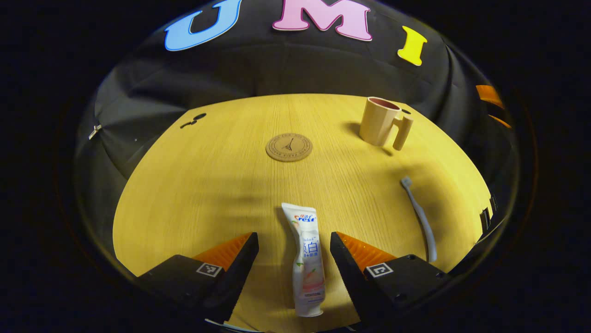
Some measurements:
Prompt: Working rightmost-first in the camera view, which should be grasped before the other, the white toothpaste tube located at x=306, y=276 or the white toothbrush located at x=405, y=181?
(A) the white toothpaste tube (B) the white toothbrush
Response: B

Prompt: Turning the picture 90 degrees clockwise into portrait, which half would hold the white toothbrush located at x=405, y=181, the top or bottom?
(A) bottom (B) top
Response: A

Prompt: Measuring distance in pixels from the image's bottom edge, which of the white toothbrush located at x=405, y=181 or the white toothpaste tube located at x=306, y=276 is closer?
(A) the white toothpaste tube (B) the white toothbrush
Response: A

